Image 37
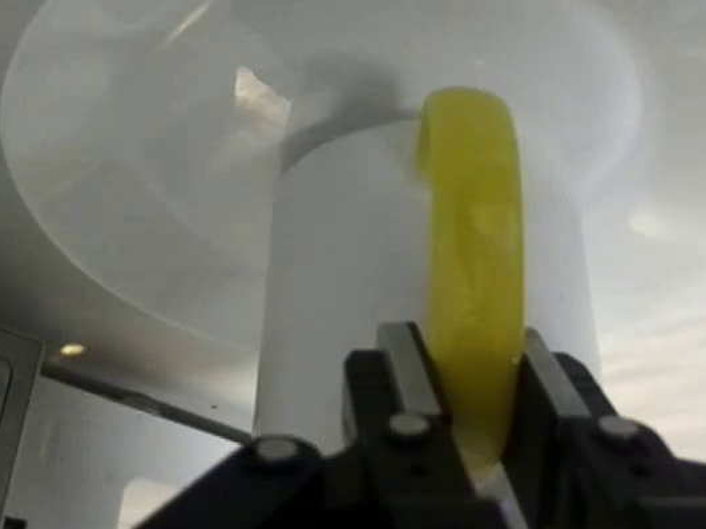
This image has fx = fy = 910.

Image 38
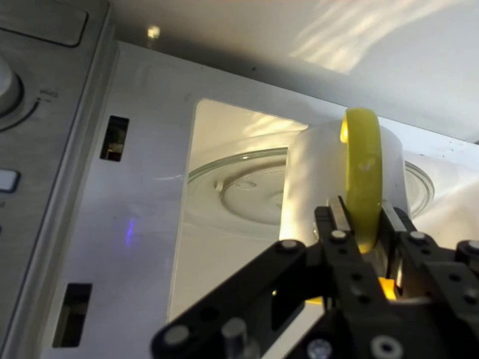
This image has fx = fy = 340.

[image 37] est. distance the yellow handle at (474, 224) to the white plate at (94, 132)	108 millimeters
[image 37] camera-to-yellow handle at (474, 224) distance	159 millimeters
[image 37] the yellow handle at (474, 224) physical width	16 millimeters
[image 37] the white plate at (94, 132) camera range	226 millimeters
